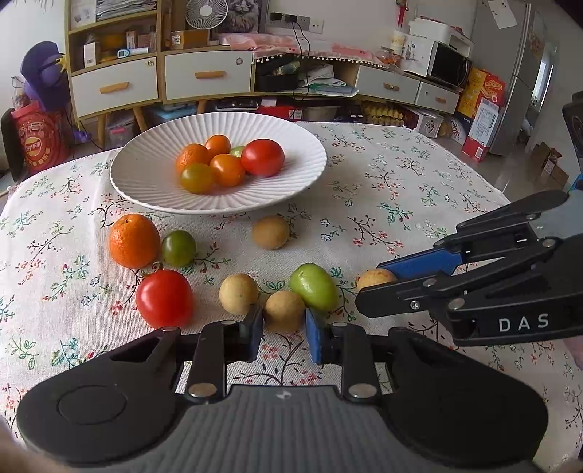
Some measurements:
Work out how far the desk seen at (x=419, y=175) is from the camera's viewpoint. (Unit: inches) 13.6 inches
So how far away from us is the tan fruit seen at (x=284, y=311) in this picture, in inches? 6.0 inches
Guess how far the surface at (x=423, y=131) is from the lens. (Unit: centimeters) 147.1 centimeters
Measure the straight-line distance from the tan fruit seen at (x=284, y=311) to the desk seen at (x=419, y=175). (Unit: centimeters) 30.7 centimeters
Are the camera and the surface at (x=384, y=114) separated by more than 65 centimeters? Yes
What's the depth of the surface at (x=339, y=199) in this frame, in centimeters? 26.9 centimeters
